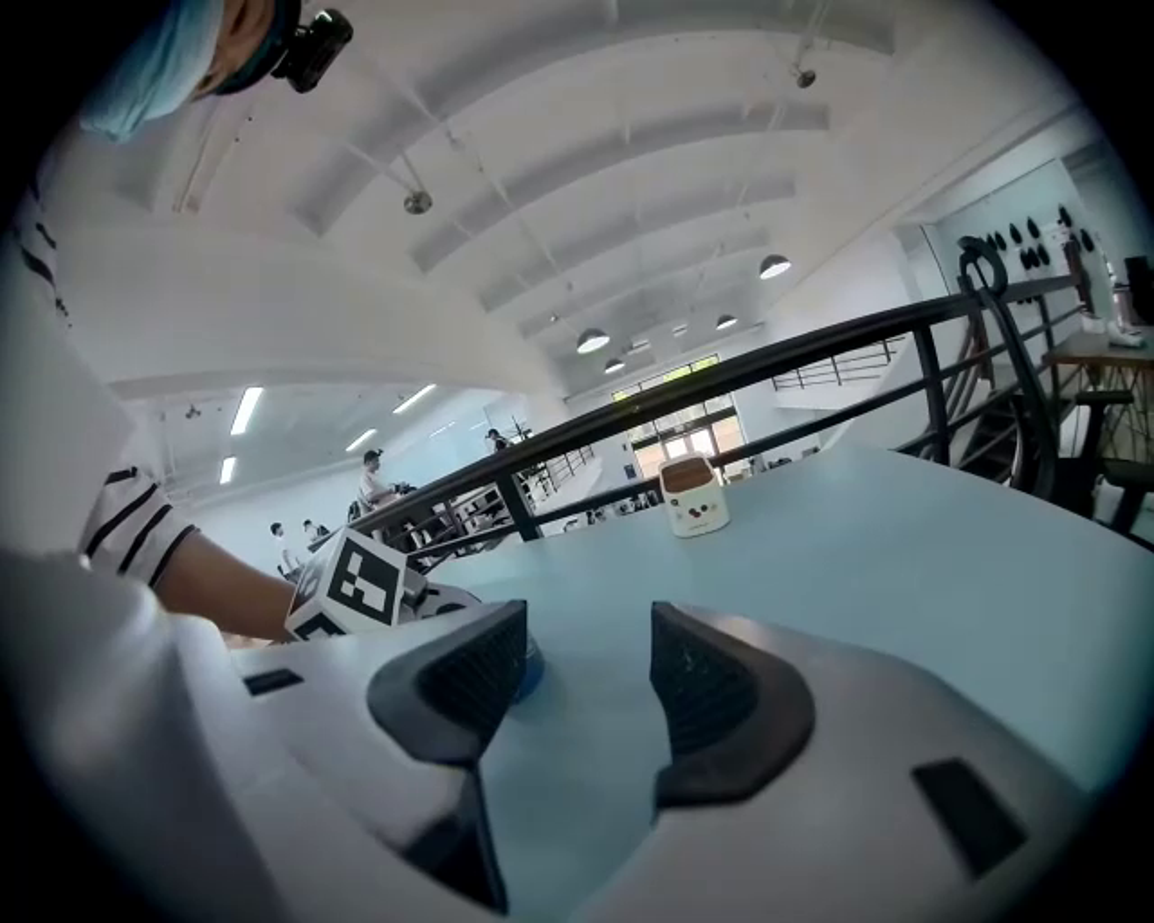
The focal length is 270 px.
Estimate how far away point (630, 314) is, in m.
5.289
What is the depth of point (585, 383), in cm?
621.0
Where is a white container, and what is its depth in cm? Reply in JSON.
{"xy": [691, 496], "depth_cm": 42.1}
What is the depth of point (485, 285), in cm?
368.0
